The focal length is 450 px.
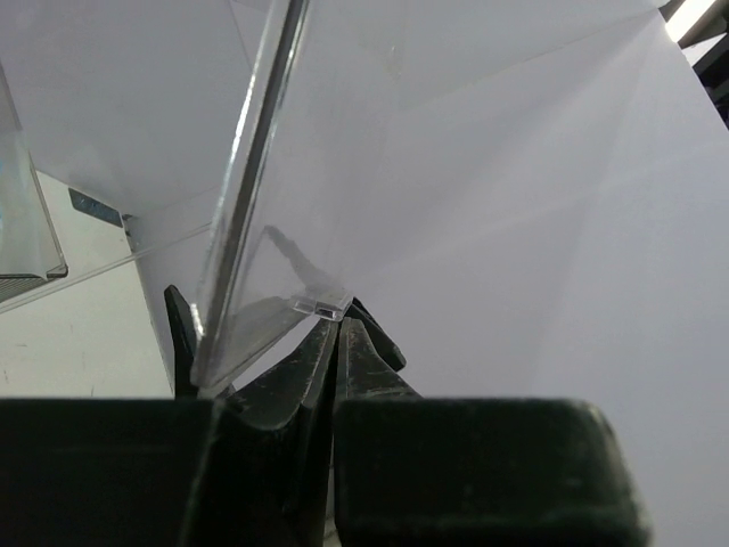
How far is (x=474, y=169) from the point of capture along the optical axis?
73.1 cm

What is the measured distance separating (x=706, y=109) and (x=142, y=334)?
92.6 centimetres

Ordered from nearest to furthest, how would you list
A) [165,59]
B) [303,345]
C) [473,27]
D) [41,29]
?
[303,345] → [41,29] → [165,59] → [473,27]

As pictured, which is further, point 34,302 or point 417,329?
point 417,329

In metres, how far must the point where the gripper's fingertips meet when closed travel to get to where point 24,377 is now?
0.425

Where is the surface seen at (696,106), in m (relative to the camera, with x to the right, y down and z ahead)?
(0.535, -0.269, 0.695)

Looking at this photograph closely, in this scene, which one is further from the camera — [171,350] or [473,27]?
[171,350]

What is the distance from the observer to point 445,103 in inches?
29.54

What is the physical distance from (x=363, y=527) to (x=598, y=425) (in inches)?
0.78

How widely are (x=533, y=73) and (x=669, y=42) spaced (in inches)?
8.41

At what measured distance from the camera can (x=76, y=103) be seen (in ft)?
1.586

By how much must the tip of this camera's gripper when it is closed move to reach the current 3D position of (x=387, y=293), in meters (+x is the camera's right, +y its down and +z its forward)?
(0.057, 0.009, 0.576)

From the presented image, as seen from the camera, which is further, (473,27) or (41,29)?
(473,27)

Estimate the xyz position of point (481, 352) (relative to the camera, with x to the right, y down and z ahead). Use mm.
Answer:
(194, 116, 694)

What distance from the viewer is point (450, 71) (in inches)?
26.99

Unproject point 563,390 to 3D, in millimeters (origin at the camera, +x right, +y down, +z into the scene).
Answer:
(312, 169, 670)

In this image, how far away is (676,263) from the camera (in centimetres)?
66.9

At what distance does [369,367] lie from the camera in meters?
0.099

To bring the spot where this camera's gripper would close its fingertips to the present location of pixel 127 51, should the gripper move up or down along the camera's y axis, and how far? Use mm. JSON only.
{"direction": "up", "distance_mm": 243}

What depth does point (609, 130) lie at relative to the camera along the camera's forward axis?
0.708m

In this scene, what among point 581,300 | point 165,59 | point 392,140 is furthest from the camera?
point 392,140

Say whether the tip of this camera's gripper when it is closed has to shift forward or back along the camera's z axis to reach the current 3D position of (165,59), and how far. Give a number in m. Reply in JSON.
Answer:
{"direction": "forward", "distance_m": 0.319}

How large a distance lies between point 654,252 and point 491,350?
289 mm

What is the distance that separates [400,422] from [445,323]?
691 mm

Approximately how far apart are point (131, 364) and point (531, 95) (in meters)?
0.736

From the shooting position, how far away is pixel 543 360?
2.227 feet

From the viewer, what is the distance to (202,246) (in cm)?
77.9
